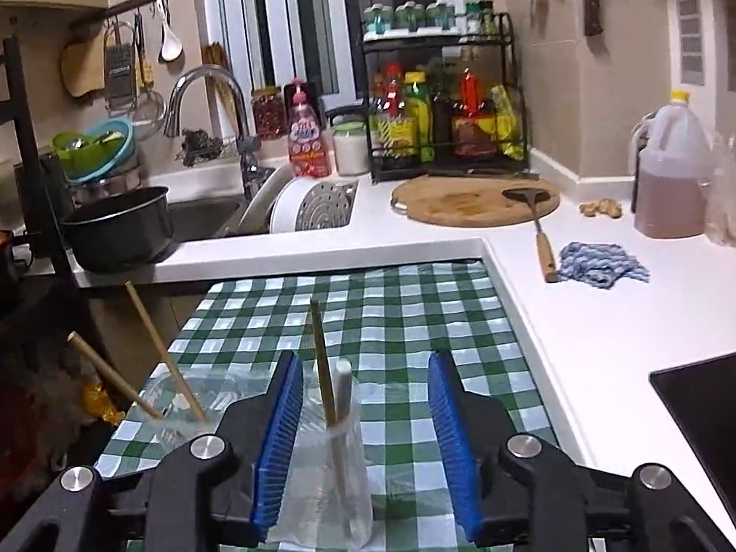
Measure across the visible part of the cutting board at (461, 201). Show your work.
Actual span ≈ 33.7 cm
Edge pixels: (392, 200), (558, 203)
Apparent span = √((558 - 392)² + (203 - 200)²) = 166 px
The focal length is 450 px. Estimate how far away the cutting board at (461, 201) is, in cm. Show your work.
Depth = focal length × actual span / apparent span = 450 × 33.7 / 166 = 91.4 cm
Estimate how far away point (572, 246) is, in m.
0.576
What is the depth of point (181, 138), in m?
1.265
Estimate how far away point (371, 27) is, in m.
1.010
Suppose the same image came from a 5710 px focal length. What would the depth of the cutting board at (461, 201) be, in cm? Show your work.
Depth = focal length × actual span / apparent span = 5710 × 33.7 / 166 = 1159.2 cm
